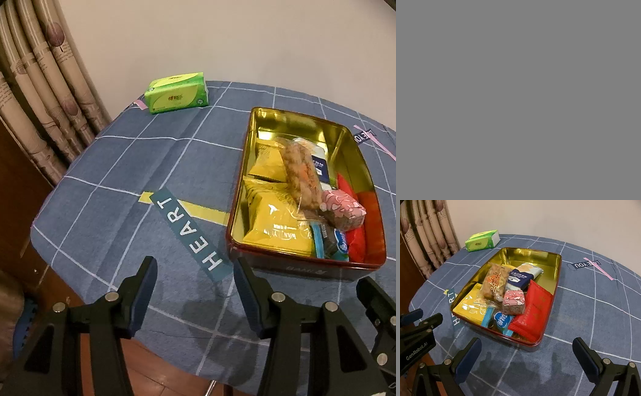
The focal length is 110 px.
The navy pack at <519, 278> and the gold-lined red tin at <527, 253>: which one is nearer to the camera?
the navy pack
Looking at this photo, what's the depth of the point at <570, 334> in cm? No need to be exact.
about 18 centimeters
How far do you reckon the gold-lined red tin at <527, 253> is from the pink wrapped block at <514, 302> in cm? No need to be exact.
about 20 centimeters
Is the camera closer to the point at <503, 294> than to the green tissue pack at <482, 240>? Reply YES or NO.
YES
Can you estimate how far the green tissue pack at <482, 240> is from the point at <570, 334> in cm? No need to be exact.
about 45 centimeters
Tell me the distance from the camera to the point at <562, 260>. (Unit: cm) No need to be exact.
about 32 centimeters
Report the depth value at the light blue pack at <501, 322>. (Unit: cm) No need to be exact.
about 15 centimeters
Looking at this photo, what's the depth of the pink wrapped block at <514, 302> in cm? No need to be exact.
about 15 centimeters
